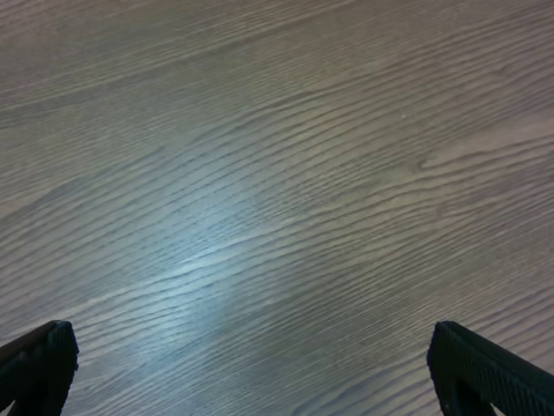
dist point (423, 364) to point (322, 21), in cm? 37.9 cm
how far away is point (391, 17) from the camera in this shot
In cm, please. 44.3 cm
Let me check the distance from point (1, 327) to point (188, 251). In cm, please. 18.8 cm
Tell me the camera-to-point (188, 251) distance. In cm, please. 36.3 cm
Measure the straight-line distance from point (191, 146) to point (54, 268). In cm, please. 18.0 cm
